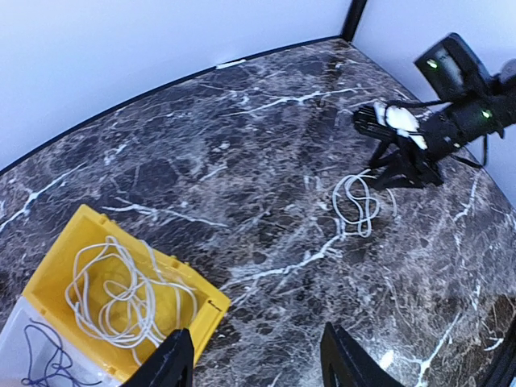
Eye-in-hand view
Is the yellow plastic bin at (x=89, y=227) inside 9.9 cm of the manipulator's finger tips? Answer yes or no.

no

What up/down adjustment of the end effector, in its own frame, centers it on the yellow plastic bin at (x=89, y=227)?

down: 4.8 cm

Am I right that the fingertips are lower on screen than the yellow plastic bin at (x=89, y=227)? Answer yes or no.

yes

